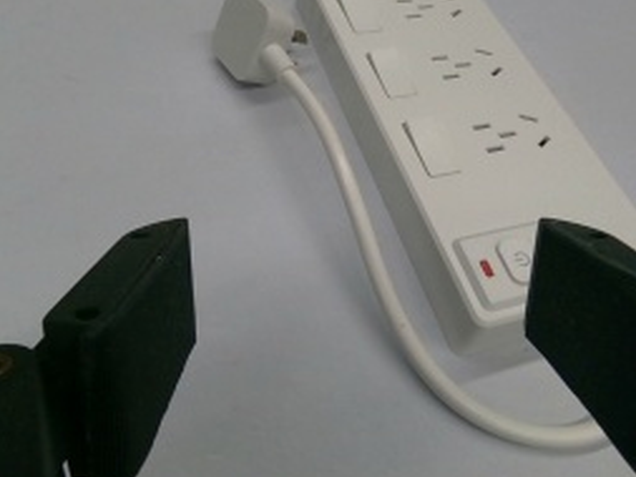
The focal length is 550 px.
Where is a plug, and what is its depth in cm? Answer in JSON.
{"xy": [255, 26], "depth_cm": 24.0}
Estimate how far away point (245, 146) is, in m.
0.24
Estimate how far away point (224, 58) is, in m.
0.26
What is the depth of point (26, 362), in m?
0.07
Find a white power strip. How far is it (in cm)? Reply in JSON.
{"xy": [483, 161], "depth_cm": 22.0}
